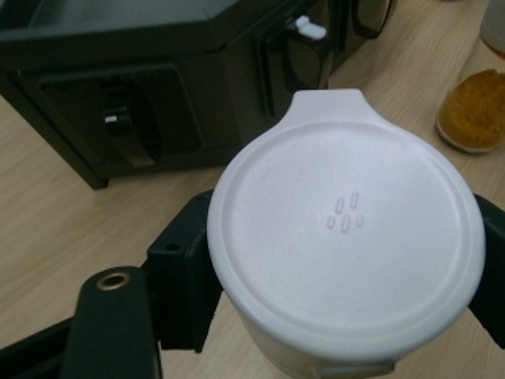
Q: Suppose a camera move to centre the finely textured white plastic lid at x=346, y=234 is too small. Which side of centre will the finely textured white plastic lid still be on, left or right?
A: right
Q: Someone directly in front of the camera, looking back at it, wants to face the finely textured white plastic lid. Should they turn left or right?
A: left
